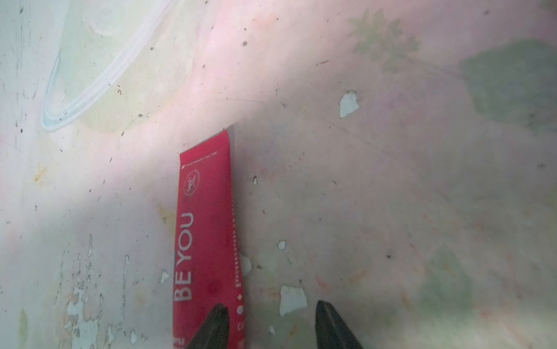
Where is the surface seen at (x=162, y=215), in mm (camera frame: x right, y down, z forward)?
(-77, 25, 140)

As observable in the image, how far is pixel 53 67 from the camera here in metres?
0.214

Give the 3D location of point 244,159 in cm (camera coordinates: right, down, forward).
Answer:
(-2.0, -0.7, 12.3)

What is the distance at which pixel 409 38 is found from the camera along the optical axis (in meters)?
0.101

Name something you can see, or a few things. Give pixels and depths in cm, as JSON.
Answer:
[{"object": "red toothpaste tube", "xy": [204, 217], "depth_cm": 11.9}]

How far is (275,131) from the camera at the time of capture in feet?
0.389

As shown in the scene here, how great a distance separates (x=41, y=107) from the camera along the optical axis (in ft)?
0.702

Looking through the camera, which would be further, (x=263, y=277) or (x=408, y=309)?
(x=263, y=277)

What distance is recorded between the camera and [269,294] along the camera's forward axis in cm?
10.9

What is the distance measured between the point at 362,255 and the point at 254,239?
0.054 metres

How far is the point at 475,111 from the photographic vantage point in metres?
0.089

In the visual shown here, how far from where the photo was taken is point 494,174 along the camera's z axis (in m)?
0.085

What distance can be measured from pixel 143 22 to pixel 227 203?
15.6 centimetres

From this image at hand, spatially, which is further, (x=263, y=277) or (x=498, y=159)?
(x=263, y=277)

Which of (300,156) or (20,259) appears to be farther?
(20,259)

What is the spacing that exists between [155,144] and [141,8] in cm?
10.9

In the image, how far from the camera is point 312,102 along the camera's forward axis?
0.372 ft
